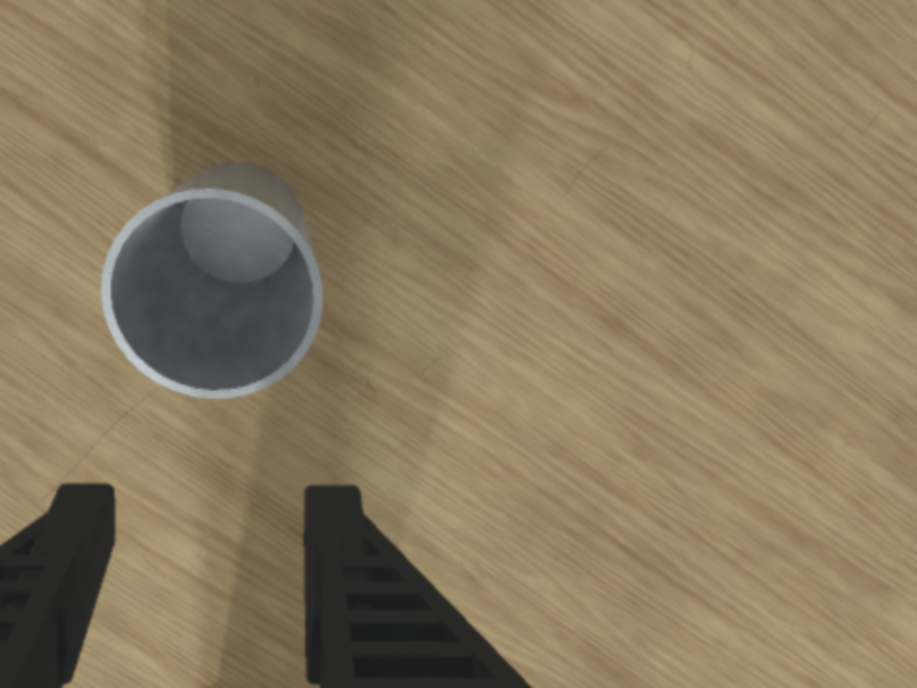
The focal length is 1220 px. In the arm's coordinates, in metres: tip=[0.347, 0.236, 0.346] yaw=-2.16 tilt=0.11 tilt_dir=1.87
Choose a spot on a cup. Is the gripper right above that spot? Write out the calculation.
Cup: at (216, 284)
Spot straight below the gripper: (321, 88)
Error right in the picture ≈ -0.039 m
Error up in the picture ≈ -0.077 m
Picture right, in the arm's axes = (cos(yaw), sin(yaw)) = (cos(-2.16), sin(-2.16)) = (-0.556, -0.831)
Picture up, in the arm's axes = (-sin(yaw), cos(yaw)) = (0.831, -0.556)
Move = error right × picture right + error up × picture up = -0.039 × (-0.556, -0.831) + (-0.077) × (0.831, -0.556) = (-0.042, 0.075) m
Target = tip + move = (0.347, 0.236) + (-0.042, 0.075) = (0.305, 0.311) m
Distance to move = √((-0.042)² + 0.075²) = 0.086 m
Lined up (within 0.02 m)? 0.086 ≥ 0.02, so no
